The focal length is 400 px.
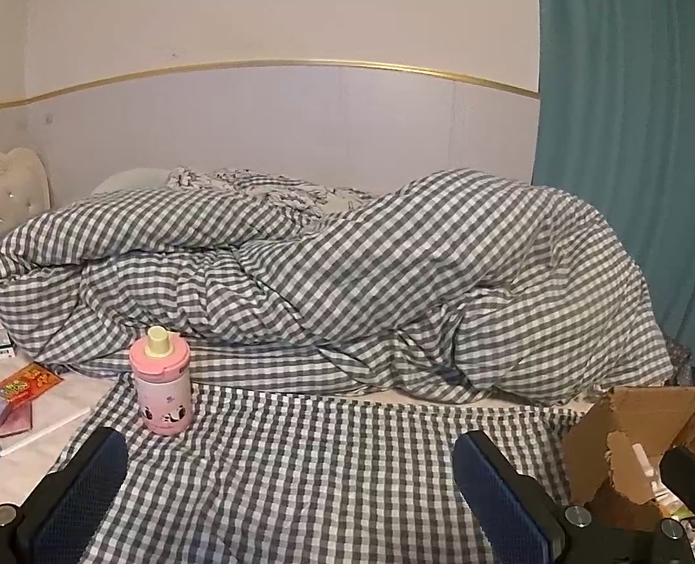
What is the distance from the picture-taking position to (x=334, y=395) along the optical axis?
0.633 m

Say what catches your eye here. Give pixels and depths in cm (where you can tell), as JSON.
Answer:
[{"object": "red snack packet", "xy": [25, 382], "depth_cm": 52.8}, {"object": "pink bottle", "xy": [161, 387], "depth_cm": 46.8}, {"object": "open cardboard box", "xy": [659, 445]}, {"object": "teal curtain", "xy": [678, 168]}, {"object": "bunched checked duvet", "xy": [337, 278], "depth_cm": 54.6}]

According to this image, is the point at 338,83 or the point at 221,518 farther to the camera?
the point at 338,83

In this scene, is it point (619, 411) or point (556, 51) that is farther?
point (556, 51)

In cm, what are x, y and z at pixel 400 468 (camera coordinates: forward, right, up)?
(49.2, 7.8, -24.8)

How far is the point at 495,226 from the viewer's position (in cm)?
56.0

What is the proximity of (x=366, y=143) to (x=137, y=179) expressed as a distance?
773 millimetres

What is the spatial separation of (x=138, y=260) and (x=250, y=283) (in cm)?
19.8

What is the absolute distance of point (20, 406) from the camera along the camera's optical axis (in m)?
0.474

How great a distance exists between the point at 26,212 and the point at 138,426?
4.283ft

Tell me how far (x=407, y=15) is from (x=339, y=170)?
0.632 meters

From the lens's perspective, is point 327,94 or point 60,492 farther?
point 327,94

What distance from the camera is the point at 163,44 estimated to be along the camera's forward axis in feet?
3.800

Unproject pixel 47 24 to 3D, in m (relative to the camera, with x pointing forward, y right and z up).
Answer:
(1.053, -1.192, 1.160)

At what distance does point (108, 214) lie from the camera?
545 mm

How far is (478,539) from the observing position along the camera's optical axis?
385 millimetres

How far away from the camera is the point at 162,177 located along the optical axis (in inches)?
41.69

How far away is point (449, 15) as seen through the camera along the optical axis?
1.124m
